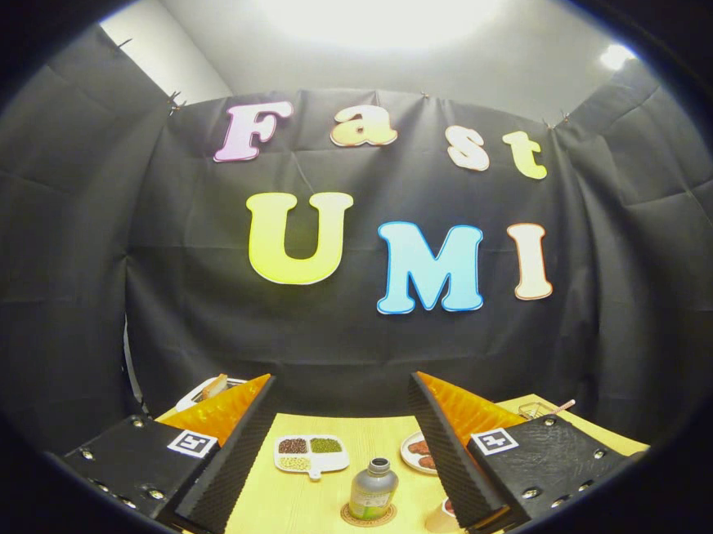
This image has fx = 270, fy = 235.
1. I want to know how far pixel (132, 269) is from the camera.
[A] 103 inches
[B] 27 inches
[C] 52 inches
B
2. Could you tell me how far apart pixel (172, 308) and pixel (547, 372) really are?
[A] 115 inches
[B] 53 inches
B
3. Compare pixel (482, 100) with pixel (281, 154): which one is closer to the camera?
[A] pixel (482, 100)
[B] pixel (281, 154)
B
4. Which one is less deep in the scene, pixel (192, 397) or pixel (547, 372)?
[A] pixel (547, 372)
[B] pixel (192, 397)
B
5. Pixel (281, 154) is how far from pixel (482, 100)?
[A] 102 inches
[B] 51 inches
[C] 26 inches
B
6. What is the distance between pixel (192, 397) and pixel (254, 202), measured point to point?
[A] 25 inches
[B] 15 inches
A
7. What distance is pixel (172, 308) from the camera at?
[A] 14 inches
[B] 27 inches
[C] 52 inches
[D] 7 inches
B
